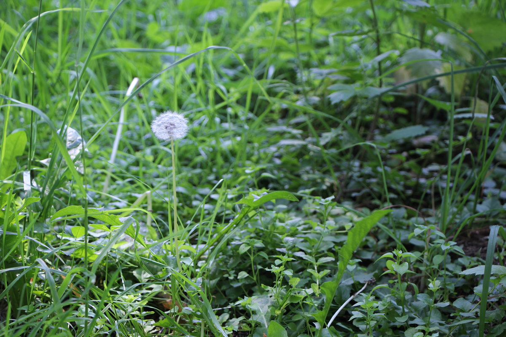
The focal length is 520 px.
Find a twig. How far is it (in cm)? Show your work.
Position in the image: (347, 302)
Opposite edges: (327, 327), (370, 280)
Apparent span = sqrt((370 - 327)**2 + (327 - 280)**2) = 64 px
Physical span ~ 6.8 cm
Depth = focal length * physical span / apparent span = 520 * 6.8 / 64 = 55.2 cm
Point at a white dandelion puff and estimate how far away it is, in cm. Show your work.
Position in the image: (170, 126)
Opposite edges: (151, 127), (187, 125)
Apparent span = sqrt((187 - 151)**2 + (127 - 125)**2) = 36 px
Physical span ~ 4.0 cm
Depth = focal length * physical span / apparent span = 520 * 4.0 / 36 = 57.8 cm
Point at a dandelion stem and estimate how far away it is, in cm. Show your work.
Position in the image: (175, 206)
Opposite edges: (171, 138), (179, 270)
Apparent span = sqrt((179 - 171)**2 + (270 - 138)**2) = 132 px
Physical span ~ 14.0 cm
Depth = focal length * physical span / apparent span = 520 * 14.0 / 132 = 55.2 cm
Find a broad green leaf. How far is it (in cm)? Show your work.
Position in the image: (90, 213)
Opposite edges: (55, 212), (122, 222)
Apparent span = sqrt((122 - 55)**2 + (222 - 212)**2) = 68 px
Physical span ~ 7.1 cm
Depth = focal length * physical span / apparent span = 520 * 7.1 / 68 = 54.3 cm
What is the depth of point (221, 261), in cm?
65.5
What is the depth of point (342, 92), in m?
0.796
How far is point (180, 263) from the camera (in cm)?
55.9
